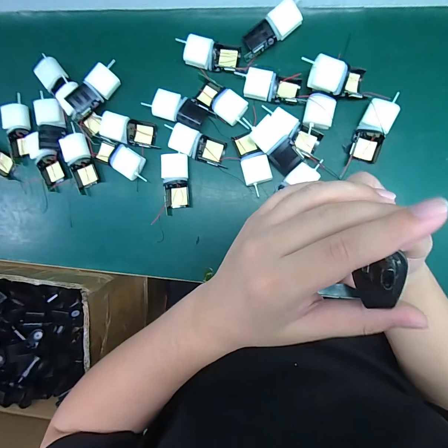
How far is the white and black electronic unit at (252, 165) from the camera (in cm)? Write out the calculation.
Endpoints: (241, 135), (259, 197)
Actual size ≈ 9.0 cm
Size in pixels = √((259 - 241)² + (197 - 135)²) = 65 px
Focal length ≈ 270 px
Depth = focal length · actual size / size in pixels = 270 · 9.0 / 65 = 37.4 cm
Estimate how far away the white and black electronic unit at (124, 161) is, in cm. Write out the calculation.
Endpoints: (100, 149), (147, 181)
Actual size ≈ 8.3 cm
Size in pixels = √((147 - 100)² + (181 - 149)²) = 57 px
Depth = focal length · actual size / size in pixels = 270 · 8.3 / 57 = 39.3 cm
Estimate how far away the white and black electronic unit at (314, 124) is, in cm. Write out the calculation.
Endpoints: (325, 94), (304, 156)
Actual size ≈ 8.7 cm
Size in pixels = √((325 - 304)² + (156 - 94)²) = 65 px
Depth = focal length · actual size / size in pixels = 270 · 8.7 / 65 = 36.1 cm
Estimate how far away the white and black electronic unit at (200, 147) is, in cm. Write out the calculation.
Endpoints: (170, 134), (223, 156)
Actual size ≈ 8.1 cm
Size in pixels = √((223 - 170)² + (156 - 134)²) = 57 px
Depth = focal length · actual size / size in pixels = 270 · 8.1 / 57 = 38.4 cm
